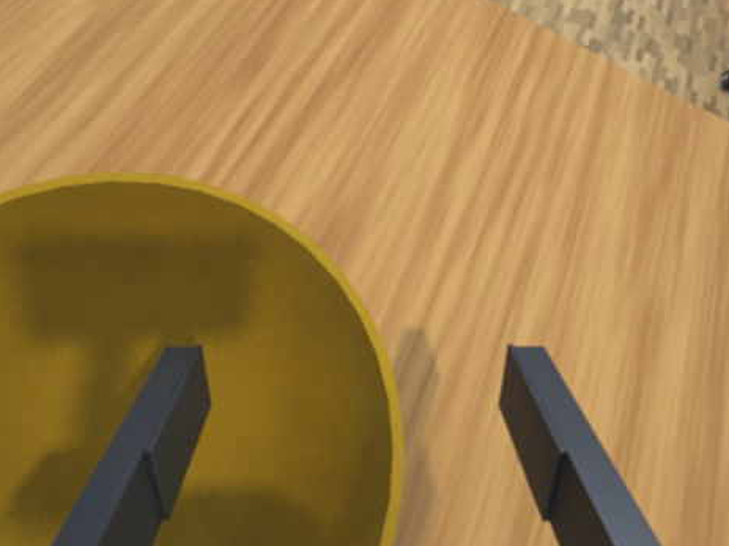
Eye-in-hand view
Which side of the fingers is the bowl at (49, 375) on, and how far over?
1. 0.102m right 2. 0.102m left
2
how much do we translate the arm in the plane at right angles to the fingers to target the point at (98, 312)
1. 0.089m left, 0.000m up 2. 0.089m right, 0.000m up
1
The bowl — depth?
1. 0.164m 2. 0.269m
1
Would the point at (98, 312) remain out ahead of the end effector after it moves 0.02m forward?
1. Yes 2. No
1
